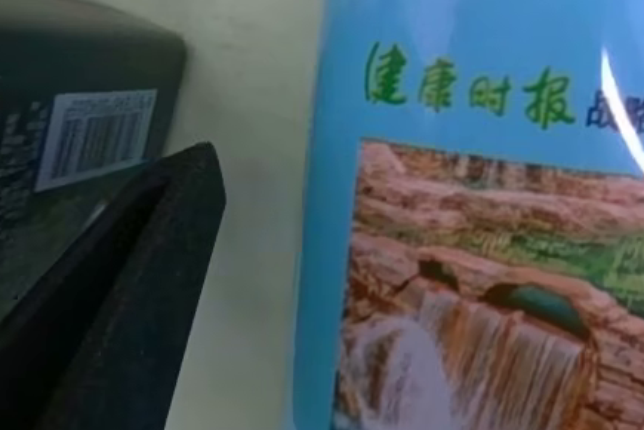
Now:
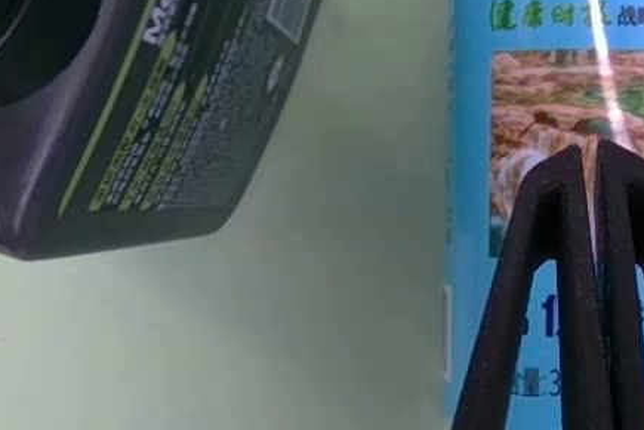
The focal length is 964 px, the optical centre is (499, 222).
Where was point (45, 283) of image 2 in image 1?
out of view
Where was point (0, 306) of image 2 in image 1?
out of view
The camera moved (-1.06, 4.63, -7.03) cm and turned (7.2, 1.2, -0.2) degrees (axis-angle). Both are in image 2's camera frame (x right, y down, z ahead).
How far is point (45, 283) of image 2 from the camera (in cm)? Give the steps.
In image 1: out of view, so can't triangulate
Depth by eye: about 21.8 cm
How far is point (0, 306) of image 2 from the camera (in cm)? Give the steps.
In image 1: out of view, so can't triangulate
Depth by eye: about 21.7 cm
